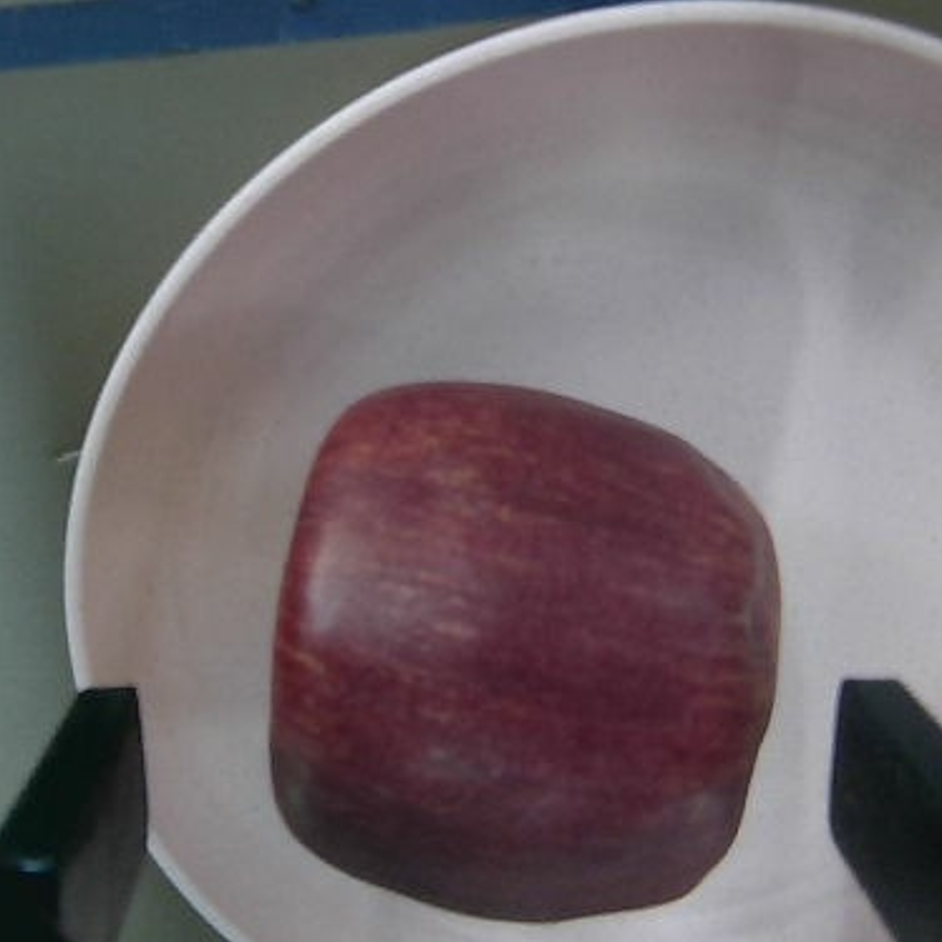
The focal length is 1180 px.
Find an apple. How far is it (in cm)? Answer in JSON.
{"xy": [527, 623], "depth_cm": 14.4}
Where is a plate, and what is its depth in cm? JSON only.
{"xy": [802, 238], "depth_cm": 19.4}
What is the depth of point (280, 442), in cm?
20.7
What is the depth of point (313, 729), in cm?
15.1
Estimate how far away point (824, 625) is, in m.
0.22
